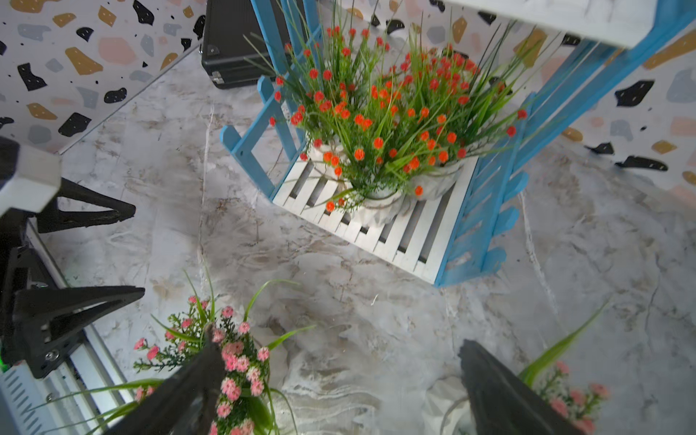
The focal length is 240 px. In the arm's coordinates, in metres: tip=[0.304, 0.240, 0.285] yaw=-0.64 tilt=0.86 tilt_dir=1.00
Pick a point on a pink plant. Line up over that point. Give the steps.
Pink plant: at (264, 352)
Spot straight below the gripper: (358, 333)
Error right in the image ≈ -0.080 m
Error up in the image ≈ -0.011 m
Image right, in the arm's axes = (cos(yaw), sin(yaw)) = (cos(-0.64), sin(-0.64)) = (0.802, -0.597)
Image up, in the arm's axes = (-sin(yaw), cos(yaw)) = (0.597, 0.802)
Move = error right × image right + error up × image up = -0.080 × (0.802, -0.597) + (-0.011) × (0.597, 0.802) = (-0.071, 0.039) m
Target = tip + move = (0.304, 0.240) + (-0.071, 0.039) = (0.233, 0.279) m
Length of the move = √((-0.071)² + 0.039²) = 0.081 m
Lined up before moving (within 0.02 m)? 0.081 ≥ 0.02, so no
